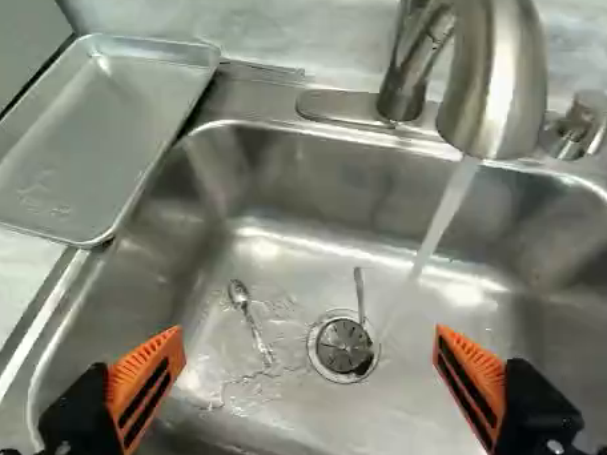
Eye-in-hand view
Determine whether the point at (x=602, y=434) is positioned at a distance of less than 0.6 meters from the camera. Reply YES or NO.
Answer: YES.
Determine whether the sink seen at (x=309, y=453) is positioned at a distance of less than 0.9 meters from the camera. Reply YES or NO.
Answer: YES.
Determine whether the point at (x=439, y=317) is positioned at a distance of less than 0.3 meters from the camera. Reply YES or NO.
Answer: NO.
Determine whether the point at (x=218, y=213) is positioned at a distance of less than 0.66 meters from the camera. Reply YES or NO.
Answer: YES.
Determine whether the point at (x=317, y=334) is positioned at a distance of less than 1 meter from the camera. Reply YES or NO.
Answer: YES.
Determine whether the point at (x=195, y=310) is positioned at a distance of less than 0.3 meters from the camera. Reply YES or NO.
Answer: NO.
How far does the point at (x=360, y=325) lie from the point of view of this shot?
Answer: 0.493 meters.
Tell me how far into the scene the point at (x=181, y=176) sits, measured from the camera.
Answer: 0.418 meters.
